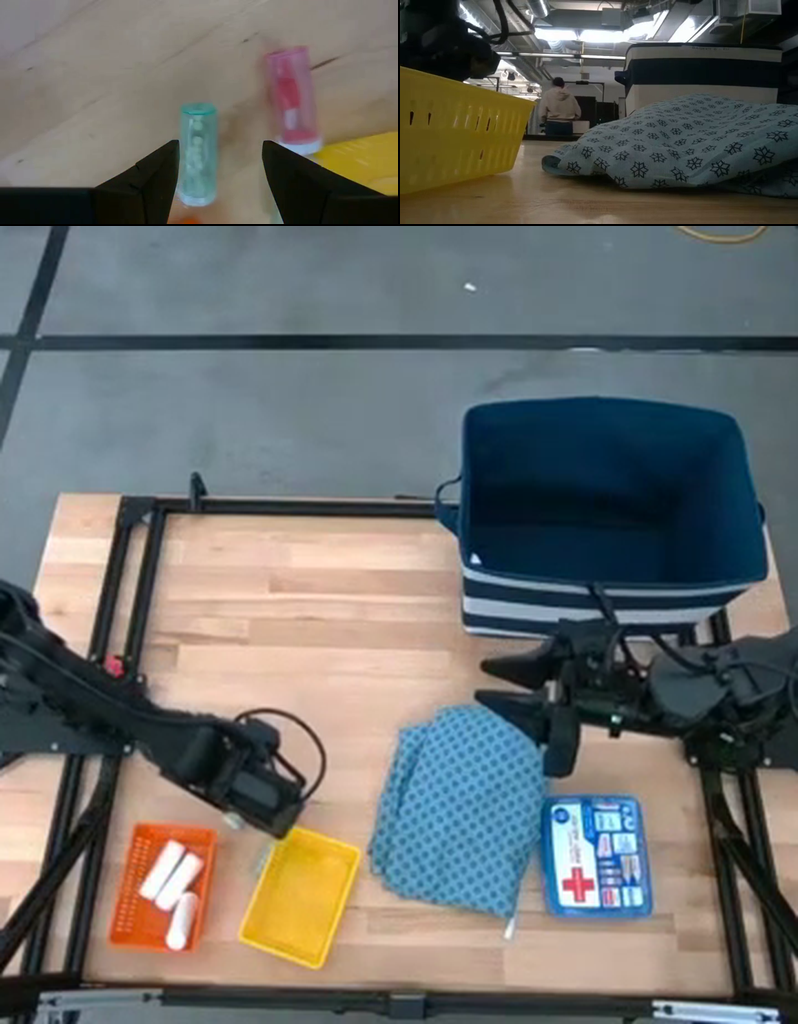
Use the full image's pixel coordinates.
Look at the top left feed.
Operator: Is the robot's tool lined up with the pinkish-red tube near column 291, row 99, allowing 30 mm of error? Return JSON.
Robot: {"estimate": false}
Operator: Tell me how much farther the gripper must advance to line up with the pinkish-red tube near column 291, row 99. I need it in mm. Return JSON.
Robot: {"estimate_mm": 43}
